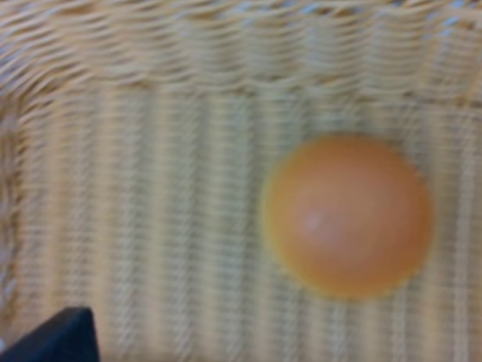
How far should the hand move laterally to line up with the shallower orange-tan basket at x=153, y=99?
A. right: 6 cm
B. left: 6 cm
B.
What forward advance puts the fingertips level with the shallower orange-tan basket?
A. 25 cm
B. 13 cm
C. 47 cm
D. 88 cm
B.
